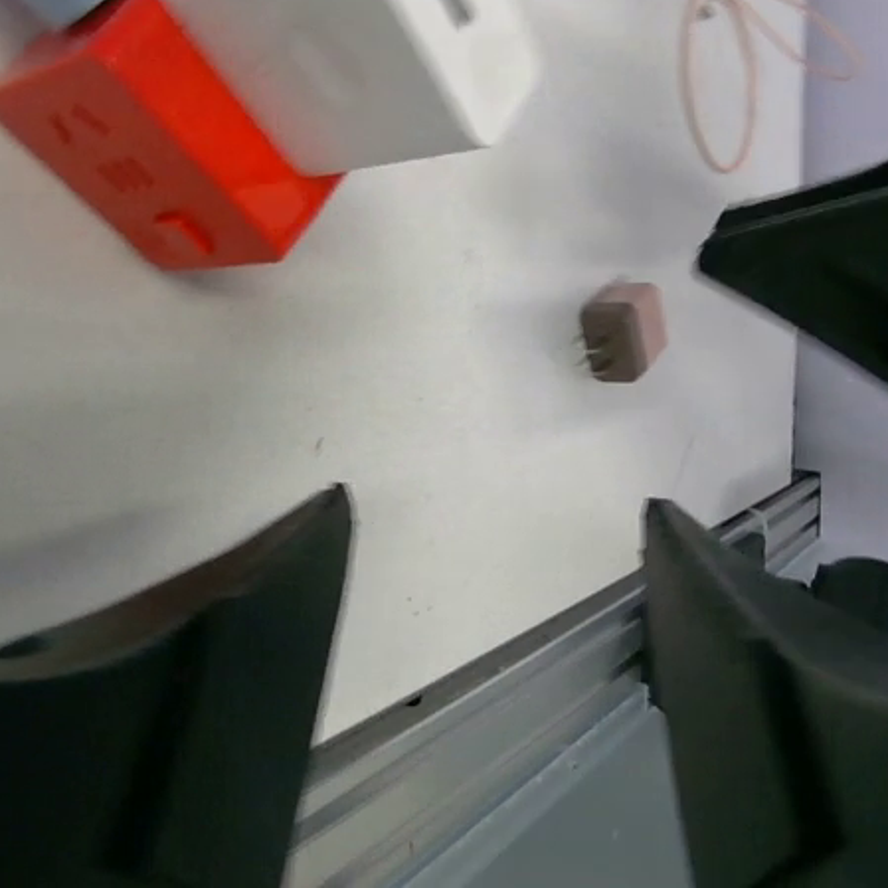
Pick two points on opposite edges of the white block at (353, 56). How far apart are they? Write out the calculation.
Physical span ~ 6.9 cm
Endpoints: (208, 56), (536, 56)
Span in the image = 536 - 208 = 328 px
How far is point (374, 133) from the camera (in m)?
0.163
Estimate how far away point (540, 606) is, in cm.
39.5
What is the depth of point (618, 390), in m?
0.443
